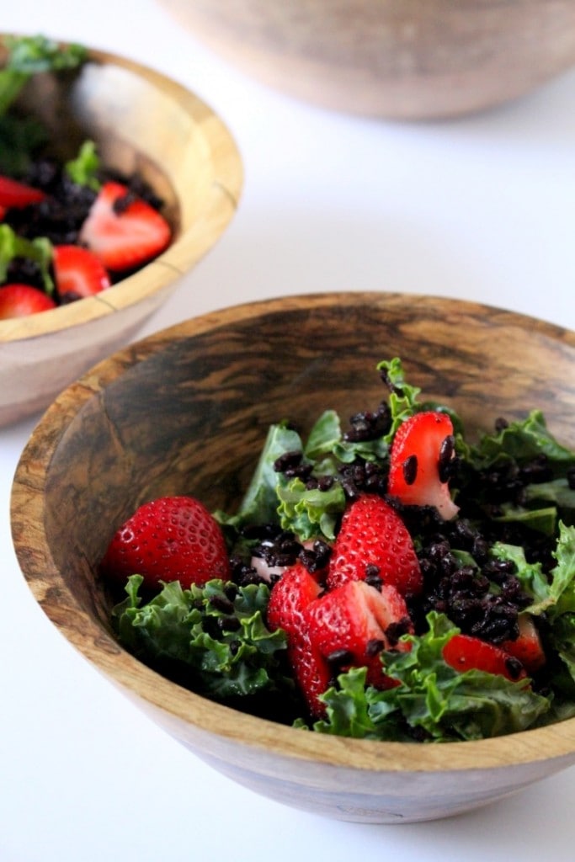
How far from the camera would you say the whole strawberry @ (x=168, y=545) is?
Depth: 0.457 m.
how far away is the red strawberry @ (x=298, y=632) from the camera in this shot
Its depth is about 0.430 m.
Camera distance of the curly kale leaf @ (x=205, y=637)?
Around 0.425 m.
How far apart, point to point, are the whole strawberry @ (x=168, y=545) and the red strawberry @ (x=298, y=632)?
0.048 m
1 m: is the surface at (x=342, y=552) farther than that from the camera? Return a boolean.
False
